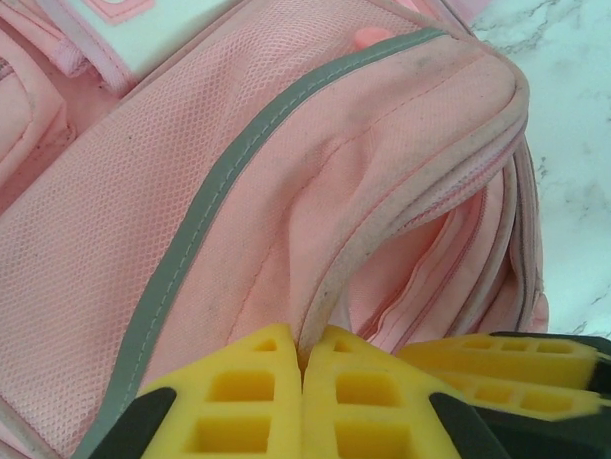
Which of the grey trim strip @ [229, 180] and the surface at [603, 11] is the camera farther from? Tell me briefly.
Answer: The surface at [603, 11].
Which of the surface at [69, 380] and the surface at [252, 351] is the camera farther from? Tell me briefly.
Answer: The surface at [69, 380].
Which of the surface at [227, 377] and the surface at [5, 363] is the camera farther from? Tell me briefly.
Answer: The surface at [5, 363].
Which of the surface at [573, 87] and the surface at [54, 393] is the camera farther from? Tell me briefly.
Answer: The surface at [573, 87].
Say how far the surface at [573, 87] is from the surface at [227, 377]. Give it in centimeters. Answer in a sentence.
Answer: The distance is about 34.5 centimetres.
